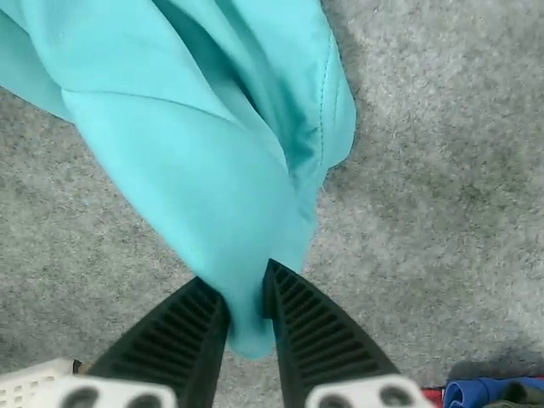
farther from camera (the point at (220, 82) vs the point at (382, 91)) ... the point at (382, 91)
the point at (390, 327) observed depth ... 24.9 centimetres
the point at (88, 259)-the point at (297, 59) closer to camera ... the point at (297, 59)
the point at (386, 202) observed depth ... 21.8 centimetres
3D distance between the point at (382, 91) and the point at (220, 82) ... 8.3 centimetres
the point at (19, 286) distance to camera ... 22.5 centimetres
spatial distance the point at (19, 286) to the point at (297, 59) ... 20.3 centimetres
